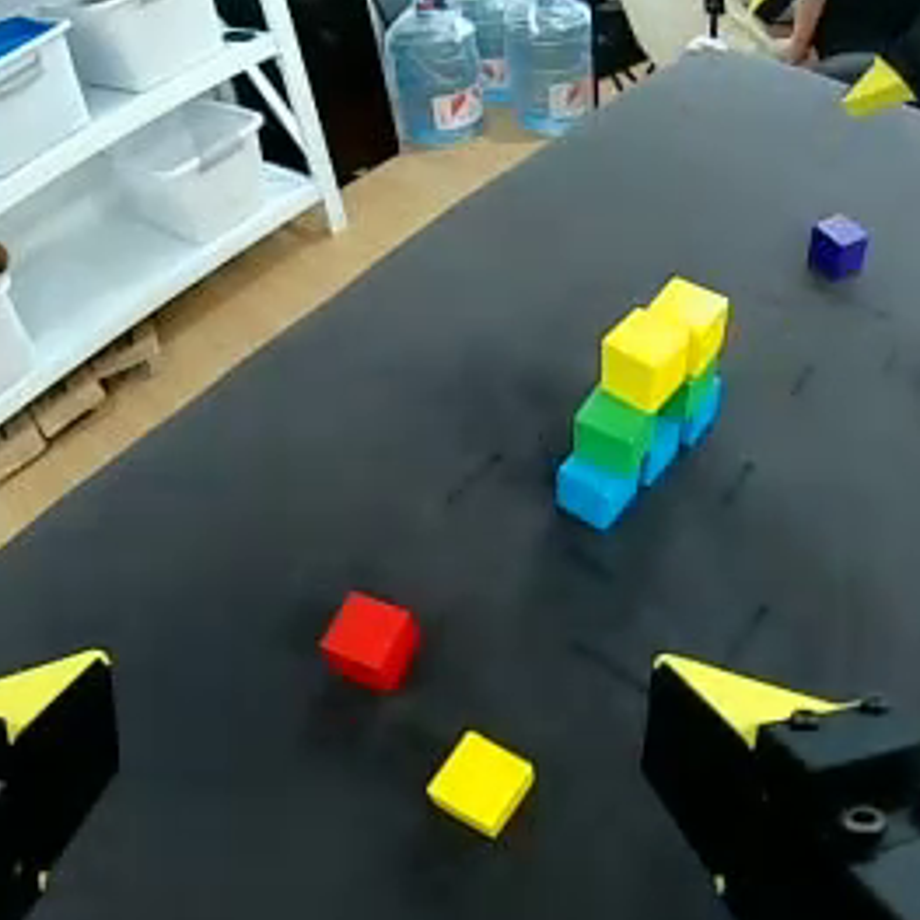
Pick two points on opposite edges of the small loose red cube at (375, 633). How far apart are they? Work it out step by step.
Actual size ≈ 3.7 cm
Opposite edges: (353, 679), (390, 603)
Apparent size = √((390 - 353)² + (679 - 603)²) = 85 px
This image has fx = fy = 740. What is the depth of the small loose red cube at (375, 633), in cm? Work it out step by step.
Distance from the camera = focal length × actual size / apparent size = 740 × 3.7 / 85 = 32.2 cm
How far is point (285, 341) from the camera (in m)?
0.494
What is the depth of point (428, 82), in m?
1.934
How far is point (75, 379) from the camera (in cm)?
159.6
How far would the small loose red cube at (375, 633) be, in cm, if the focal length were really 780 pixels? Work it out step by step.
Distance from the camera = focal length × actual size / apparent size = 780 × 3.7 / 85 = 34.0 cm
